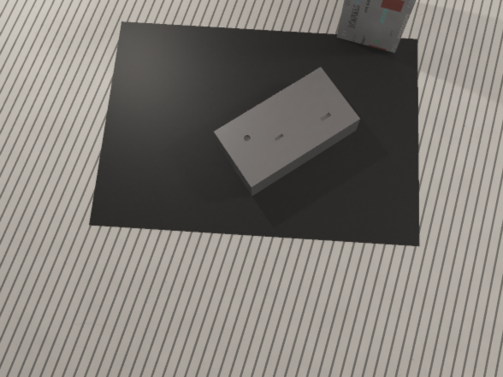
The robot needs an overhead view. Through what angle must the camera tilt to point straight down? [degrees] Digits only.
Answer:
16
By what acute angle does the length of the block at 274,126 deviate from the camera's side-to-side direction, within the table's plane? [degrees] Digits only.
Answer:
33
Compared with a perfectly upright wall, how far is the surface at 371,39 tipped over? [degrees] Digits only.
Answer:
0
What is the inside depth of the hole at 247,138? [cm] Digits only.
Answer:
0.5
